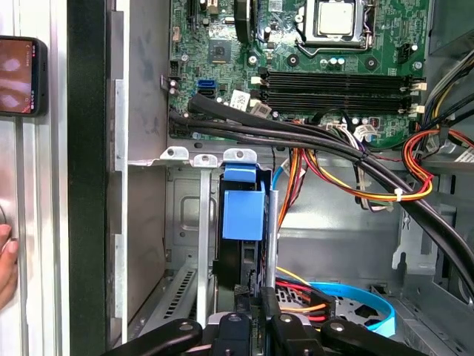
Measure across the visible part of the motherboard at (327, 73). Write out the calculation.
Actual size ≈ 24.6 cm
Opposite edges: (169, 73), (422, 73)
Apparent size = 422 - 169 = 253 px
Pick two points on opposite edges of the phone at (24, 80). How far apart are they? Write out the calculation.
Actual size ≈ 8.0 cm
Opposite edges: (24, 37), (24, 116)
Apparent size = 116 - 37 = 79 px
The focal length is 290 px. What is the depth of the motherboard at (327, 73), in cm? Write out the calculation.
Depth = focal length * actual size / apparent size = 290 * 24.6 / 253 = 28.2 cm
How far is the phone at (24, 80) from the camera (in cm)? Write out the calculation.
Depth = focal length * actual size / apparent size = 290 * 8.0 / 79 = 29.4 cm
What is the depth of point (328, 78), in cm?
28.2
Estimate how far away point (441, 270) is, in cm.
29.9
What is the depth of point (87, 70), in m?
0.137
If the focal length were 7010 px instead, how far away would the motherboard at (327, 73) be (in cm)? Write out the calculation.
Depth = focal length * actual size / apparent size = 7010 * 24.6 / 253 = 681.6 cm
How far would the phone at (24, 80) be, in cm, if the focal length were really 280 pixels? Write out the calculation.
Depth = focal length * actual size / apparent size = 280 * 8.0 / 79 = 28.4 cm
